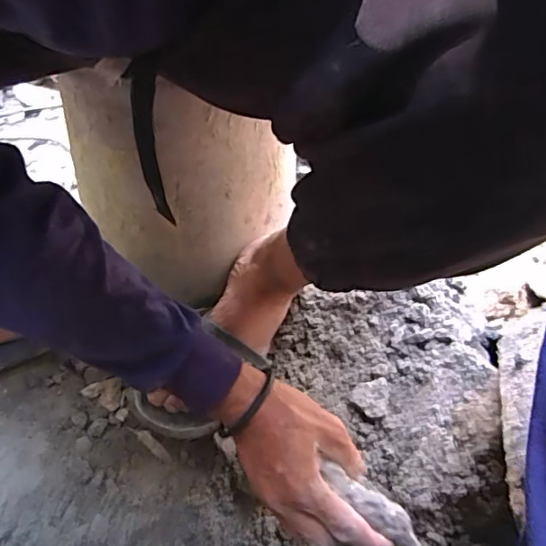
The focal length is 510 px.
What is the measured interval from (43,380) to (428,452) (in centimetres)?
43.2

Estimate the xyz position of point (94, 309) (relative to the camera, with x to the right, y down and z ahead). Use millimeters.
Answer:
(-125, 26, 343)

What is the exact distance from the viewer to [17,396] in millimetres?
549

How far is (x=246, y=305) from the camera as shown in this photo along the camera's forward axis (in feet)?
1.741

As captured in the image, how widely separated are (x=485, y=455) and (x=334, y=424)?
0.127 metres

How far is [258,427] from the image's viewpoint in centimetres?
39.0

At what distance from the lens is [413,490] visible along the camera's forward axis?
43.9 cm

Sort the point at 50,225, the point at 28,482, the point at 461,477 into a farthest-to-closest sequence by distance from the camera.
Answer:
the point at 28,482 > the point at 461,477 > the point at 50,225

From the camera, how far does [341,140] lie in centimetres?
23.9

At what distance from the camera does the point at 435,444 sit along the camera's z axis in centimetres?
45.9

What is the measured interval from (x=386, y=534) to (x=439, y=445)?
10.5 centimetres

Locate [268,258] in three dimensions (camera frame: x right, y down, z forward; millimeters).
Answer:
(-5, -14, 518)

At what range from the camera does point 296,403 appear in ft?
1.314

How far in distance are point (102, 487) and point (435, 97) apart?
47.9 cm

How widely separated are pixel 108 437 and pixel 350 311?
30.3cm

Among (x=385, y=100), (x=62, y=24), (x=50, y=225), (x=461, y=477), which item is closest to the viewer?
(x=385, y=100)

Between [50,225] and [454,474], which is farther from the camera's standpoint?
[454,474]

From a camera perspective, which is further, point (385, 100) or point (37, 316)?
point (37, 316)

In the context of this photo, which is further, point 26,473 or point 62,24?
point 26,473

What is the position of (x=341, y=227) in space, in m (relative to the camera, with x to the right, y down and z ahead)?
(0.037, -0.024, 0.288)

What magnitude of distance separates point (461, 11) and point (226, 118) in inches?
14.45

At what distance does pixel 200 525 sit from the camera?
1.571 feet

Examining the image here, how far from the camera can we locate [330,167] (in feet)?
0.874
